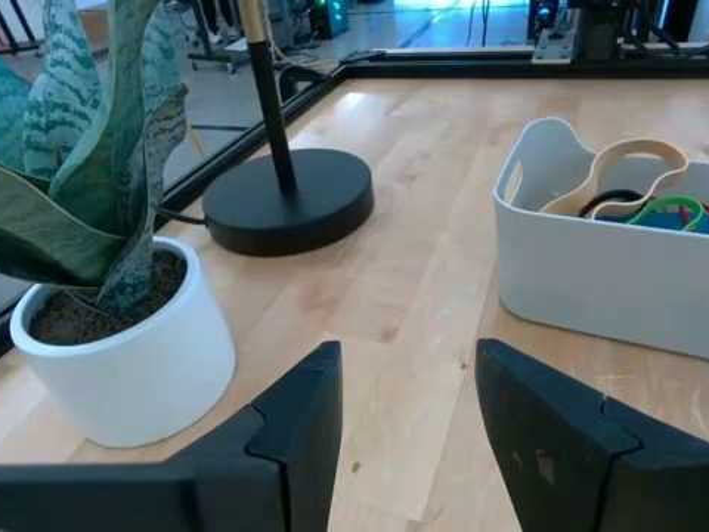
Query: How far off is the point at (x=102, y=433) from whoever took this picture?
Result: approximately 253 millimetres
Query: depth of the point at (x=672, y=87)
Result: approximately 577 millimetres
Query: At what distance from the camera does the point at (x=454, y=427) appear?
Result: approximately 244 millimetres
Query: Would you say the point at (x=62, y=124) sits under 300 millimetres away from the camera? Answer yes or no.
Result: yes
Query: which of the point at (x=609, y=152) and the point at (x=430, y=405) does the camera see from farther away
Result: the point at (x=609, y=152)
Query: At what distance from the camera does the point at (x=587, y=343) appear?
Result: approximately 276 millimetres
